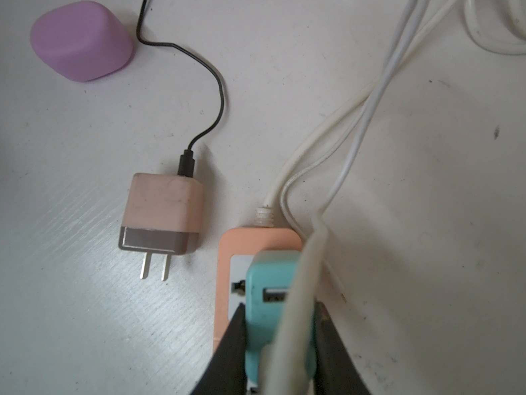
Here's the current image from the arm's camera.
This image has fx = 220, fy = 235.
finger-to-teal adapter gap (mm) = 16
